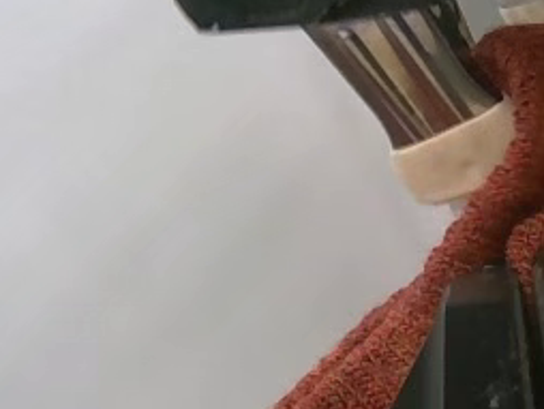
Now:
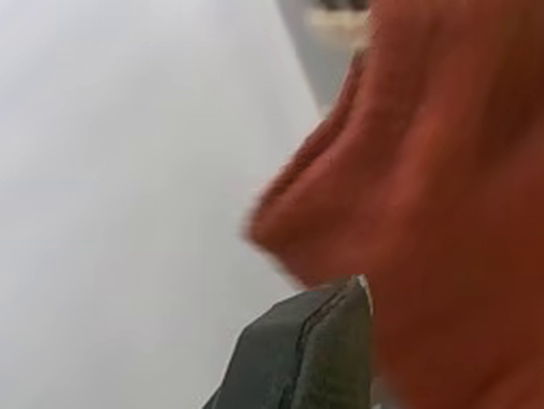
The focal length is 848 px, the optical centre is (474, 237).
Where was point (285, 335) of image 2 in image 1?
on the gripper
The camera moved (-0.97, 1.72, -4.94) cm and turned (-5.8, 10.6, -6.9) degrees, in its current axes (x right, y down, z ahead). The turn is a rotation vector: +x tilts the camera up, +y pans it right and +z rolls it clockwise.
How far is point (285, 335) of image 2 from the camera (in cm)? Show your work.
In image 1: it moves with the camera, so can't triangulate
Depth by eye ≈ 8.1 cm
